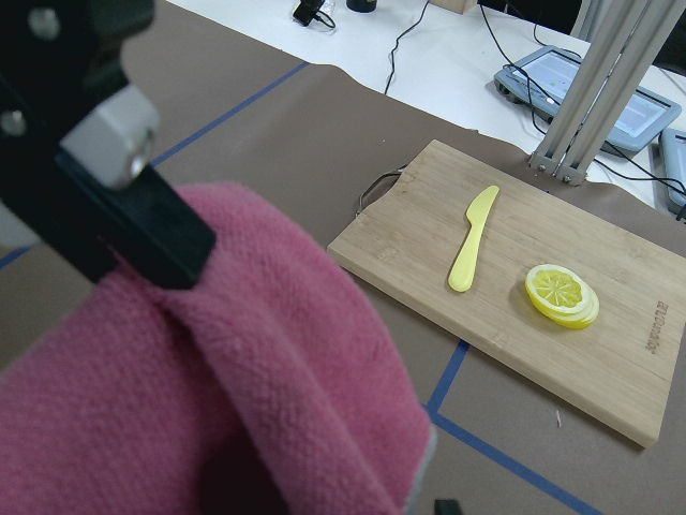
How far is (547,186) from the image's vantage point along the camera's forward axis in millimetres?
608

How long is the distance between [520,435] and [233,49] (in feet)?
2.144

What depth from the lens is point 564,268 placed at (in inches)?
18.98

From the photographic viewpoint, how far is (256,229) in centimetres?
14.6

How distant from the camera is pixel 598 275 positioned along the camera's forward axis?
1.667 feet

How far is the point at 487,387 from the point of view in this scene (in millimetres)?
427

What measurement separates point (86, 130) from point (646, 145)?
971 mm

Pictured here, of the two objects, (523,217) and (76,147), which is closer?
(76,147)

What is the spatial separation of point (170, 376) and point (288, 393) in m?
0.031

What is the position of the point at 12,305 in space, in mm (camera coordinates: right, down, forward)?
(-287, 43, 428)

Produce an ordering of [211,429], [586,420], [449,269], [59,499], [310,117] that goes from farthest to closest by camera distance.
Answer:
[310,117]
[449,269]
[586,420]
[211,429]
[59,499]

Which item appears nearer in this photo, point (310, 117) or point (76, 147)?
point (76, 147)

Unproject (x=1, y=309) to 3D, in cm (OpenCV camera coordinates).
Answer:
(-29.4, 4.6, 42.4)

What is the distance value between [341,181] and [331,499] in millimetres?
481

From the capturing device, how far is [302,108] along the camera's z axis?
2.194 feet

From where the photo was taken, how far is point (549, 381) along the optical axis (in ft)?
1.399

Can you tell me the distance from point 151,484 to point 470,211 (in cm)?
47.2

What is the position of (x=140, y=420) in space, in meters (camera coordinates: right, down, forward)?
(-0.050, 0.041, 0.123)

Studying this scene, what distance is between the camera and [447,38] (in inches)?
42.68

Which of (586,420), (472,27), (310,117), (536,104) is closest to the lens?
(586,420)

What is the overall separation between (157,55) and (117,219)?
69.2 centimetres

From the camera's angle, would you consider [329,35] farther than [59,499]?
Yes

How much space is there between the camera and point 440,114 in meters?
0.888
